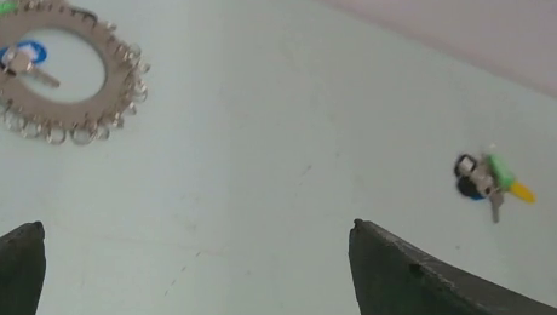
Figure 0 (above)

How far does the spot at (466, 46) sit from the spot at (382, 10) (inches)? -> 6.0 in
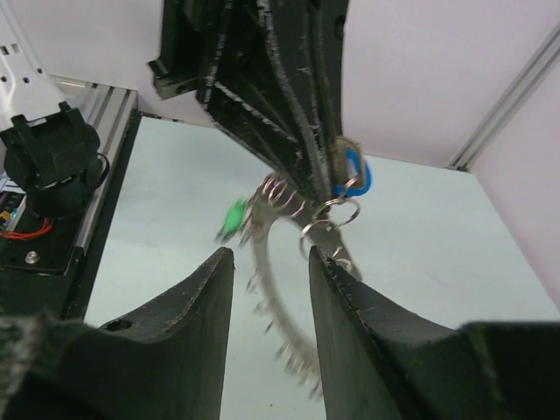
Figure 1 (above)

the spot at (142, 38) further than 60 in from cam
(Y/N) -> N
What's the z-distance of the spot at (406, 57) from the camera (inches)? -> 27.6 in
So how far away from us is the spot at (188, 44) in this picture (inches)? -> 6.7 in
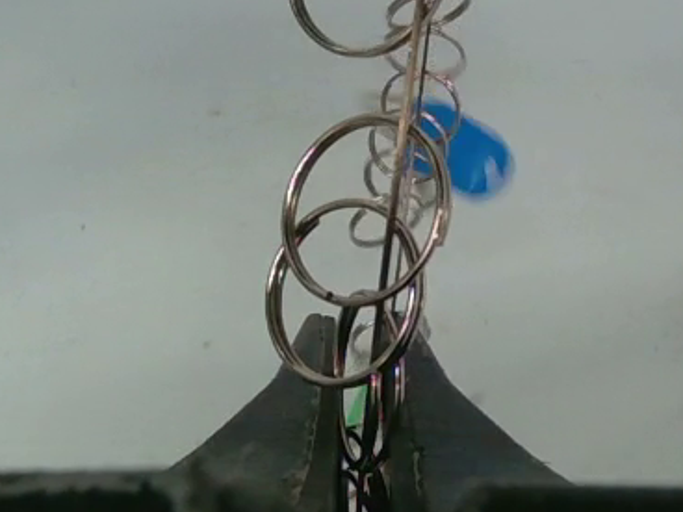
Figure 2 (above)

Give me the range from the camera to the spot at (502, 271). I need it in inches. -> 19.6 in
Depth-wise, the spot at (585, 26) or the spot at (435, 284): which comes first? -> the spot at (435, 284)
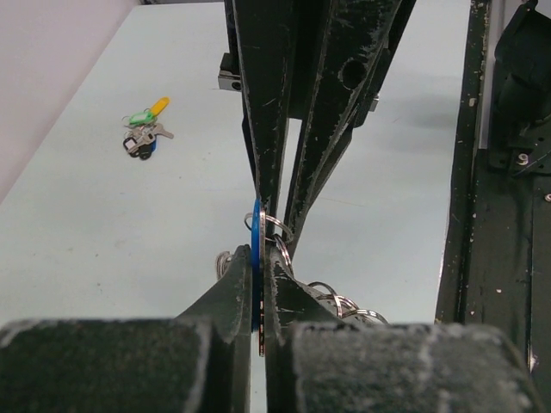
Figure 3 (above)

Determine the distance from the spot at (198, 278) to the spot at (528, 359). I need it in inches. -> 14.6 in
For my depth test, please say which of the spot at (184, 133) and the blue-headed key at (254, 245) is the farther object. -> the spot at (184, 133)
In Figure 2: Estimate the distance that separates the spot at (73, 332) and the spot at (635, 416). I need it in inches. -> 12.5 in
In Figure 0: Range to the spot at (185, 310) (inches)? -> 15.7 in
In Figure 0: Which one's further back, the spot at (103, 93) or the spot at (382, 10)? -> the spot at (382, 10)
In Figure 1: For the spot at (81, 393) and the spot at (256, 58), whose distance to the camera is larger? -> the spot at (256, 58)
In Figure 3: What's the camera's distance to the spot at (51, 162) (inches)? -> 25.6 in
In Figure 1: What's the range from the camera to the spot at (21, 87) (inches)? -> 14.2 in
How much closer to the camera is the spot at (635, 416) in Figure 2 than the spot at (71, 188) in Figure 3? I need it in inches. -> 6.0 in
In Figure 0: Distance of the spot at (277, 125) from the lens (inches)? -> 22.0 in
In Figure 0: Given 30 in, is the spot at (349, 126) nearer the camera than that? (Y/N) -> Y
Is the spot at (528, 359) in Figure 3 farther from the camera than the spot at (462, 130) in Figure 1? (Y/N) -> N
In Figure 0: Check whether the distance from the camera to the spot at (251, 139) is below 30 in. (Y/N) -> Y
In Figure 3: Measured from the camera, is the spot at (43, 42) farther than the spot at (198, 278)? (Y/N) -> Y
